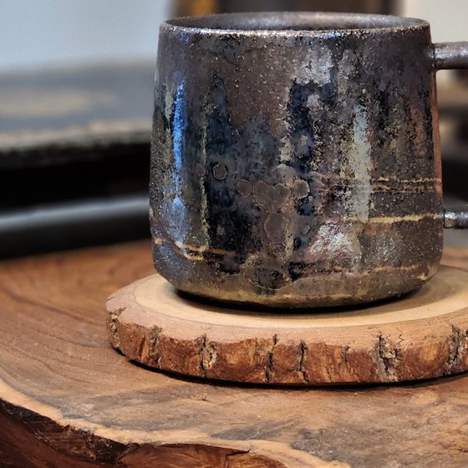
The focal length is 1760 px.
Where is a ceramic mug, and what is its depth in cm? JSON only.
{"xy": [313, 156], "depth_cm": 51.0}
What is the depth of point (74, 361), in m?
0.526
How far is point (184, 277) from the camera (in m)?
0.529
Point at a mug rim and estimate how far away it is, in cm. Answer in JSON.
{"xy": [292, 22], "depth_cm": 57.3}
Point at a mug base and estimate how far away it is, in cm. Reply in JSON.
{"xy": [293, 289], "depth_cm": 51.3}
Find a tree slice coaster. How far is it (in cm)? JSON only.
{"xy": [320, 337], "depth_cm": 50.2}
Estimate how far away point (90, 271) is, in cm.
63.8
